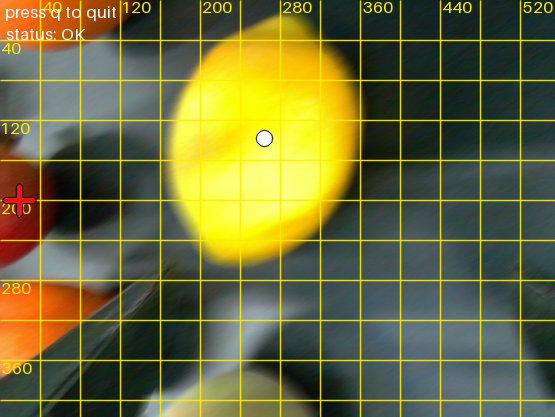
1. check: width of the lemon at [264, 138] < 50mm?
No.
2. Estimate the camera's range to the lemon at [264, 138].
Around 113mm.
